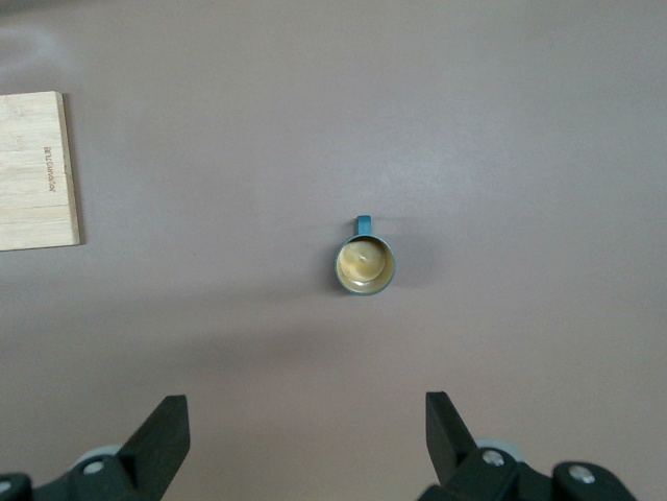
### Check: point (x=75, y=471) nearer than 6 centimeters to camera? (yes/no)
no

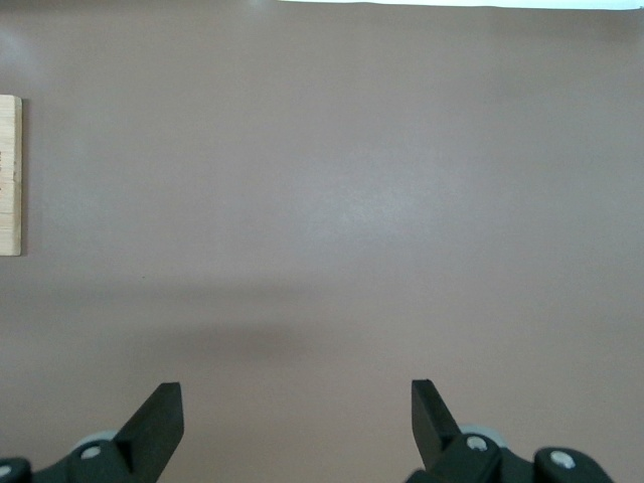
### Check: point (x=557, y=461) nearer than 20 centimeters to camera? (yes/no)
yes

